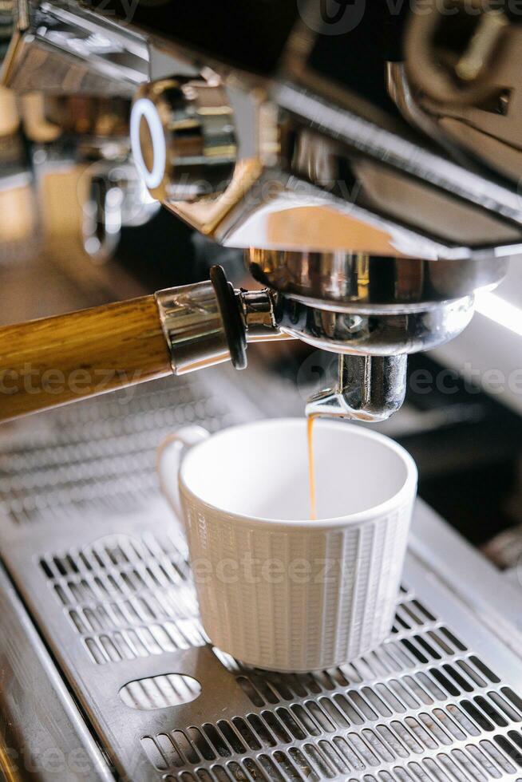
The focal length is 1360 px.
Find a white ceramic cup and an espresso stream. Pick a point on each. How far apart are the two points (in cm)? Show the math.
White ceramic cup: at (278, 543), depth ≈ 42.8 cm
Espresso stream: at (311, 467), depth ≈ 46.9 cm
Offset across the image ≈ 2.5 cm
Depth offset = 46.9 − 42.8 = 4.1 cm
Total distance = √(offset across the image² + depth offset²) = √(2.5² + 4.1²) = 4.8 cm
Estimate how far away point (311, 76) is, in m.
0.329
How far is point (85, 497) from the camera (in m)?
0.567
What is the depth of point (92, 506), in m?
0.561
